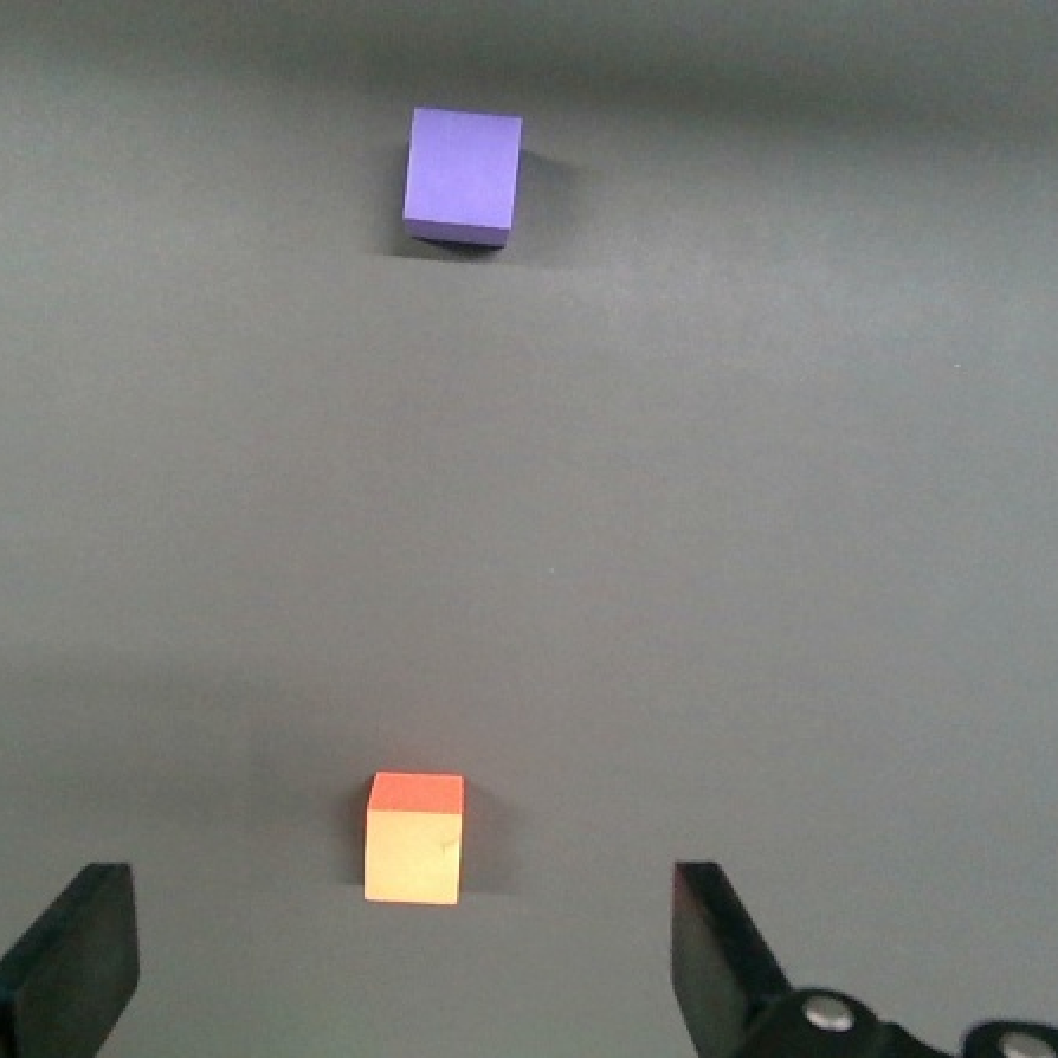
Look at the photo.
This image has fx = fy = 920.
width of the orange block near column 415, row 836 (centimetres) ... 6.2
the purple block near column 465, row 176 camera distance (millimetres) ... 515
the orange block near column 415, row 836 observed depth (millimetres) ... 579
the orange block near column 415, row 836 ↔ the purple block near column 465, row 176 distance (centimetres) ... 39.7
